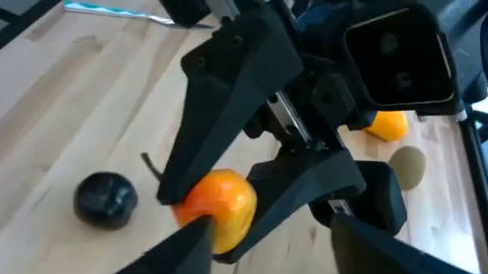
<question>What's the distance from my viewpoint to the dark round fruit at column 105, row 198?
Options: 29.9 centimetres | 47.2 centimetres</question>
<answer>29.9 centimetres</answer>
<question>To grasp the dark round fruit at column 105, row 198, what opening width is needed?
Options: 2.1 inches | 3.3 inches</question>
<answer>2.1 inches</answer>
